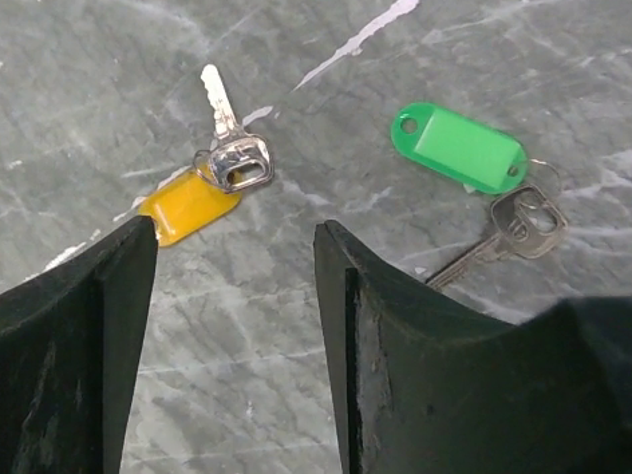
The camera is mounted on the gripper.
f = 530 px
**If this photo were printed on clear film and viewed from the back, would the green key at x=430, y=134 be on the left or right of the yellow-orange key at x=186, y=204?**
left

**If the green key at x=430, y=134 slid into the yellow-orange key at x=186, y=204, which way would the yellow-orange key at x=186, y=204 get knocked from the camera's view, left or right?**
left

